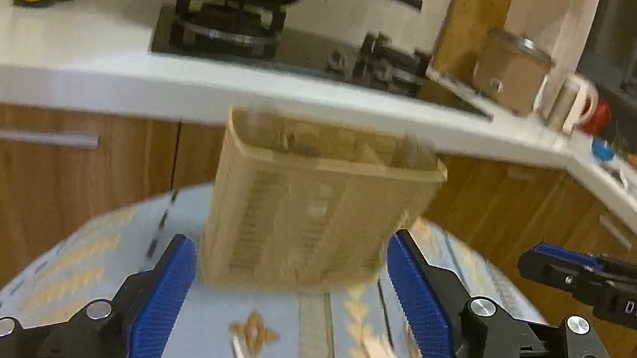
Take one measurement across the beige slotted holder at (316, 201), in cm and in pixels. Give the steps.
True size ≈ 15.9 cm
Opposite edges: (309, 292), (339, 126)
Size in pixels = √((339 − 309)² + (292 − 126)²) = 169 px
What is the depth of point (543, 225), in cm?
89.5
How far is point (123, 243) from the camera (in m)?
0.294
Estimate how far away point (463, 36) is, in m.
1.155
